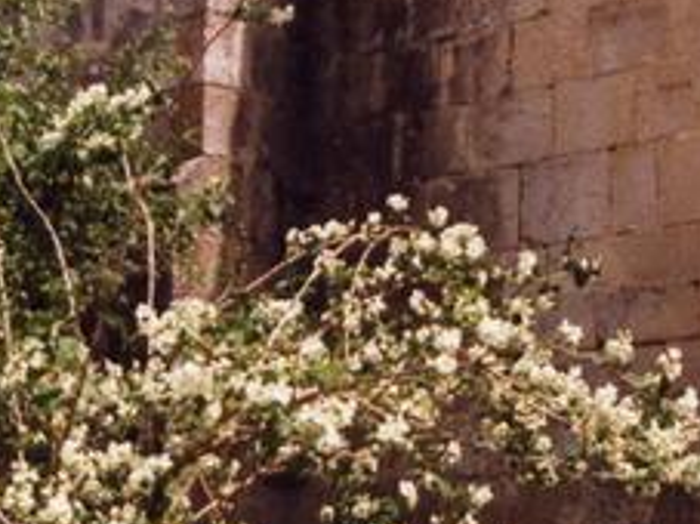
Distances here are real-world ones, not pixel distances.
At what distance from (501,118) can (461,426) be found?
126 cm

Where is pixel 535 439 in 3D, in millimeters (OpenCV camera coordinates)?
(467, 448, 5030)

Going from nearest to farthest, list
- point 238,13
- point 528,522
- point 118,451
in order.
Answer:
point 118,451 < point 238,13 < point 528,522

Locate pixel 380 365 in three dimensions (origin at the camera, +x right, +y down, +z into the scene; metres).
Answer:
(0.08, 0.25, 4.88)

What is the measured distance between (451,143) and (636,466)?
3382mm

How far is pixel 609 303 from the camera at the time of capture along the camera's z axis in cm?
745

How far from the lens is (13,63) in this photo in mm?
7608

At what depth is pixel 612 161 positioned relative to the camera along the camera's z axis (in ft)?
24.6

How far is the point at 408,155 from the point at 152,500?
386 centimetres

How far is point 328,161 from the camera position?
861 cm

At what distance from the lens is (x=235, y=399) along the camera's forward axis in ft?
15.0

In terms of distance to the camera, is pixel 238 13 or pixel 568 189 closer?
pixel 238 13

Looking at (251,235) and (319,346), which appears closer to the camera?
(319,346)

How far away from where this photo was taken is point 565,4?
7761 millimetres

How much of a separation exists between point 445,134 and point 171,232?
135 centimetres

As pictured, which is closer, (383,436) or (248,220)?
(383,436)

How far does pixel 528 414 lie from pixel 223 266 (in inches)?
133

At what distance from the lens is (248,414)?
4.57m

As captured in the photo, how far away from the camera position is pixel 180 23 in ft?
27.7

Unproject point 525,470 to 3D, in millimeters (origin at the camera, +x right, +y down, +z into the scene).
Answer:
(454, 537, 5148)

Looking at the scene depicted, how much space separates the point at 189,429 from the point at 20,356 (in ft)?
1.90

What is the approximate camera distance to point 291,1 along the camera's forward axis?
8593mm

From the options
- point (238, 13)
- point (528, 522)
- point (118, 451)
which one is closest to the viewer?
point (118, 451)
